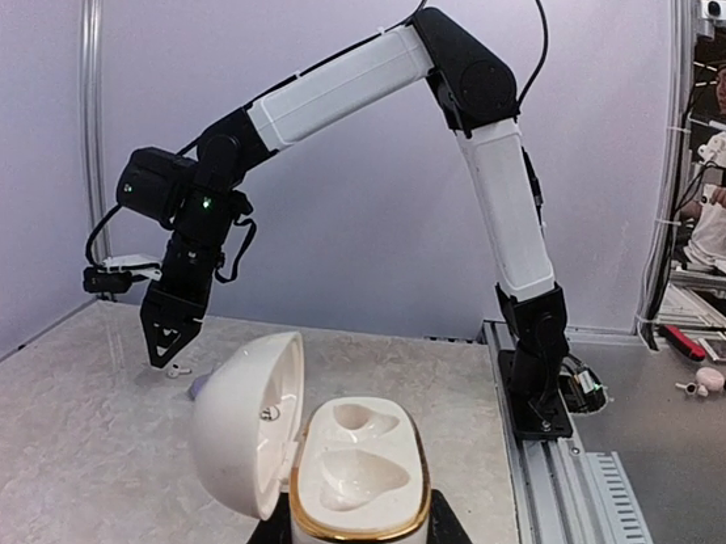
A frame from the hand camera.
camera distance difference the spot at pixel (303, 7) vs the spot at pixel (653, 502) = 293 millimetres.
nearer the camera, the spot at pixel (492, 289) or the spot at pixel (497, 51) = The spot at pixel (497, 51).
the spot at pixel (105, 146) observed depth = 768 millimetres.
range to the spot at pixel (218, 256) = 468 millimetres.
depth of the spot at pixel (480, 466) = 431 millimetres.
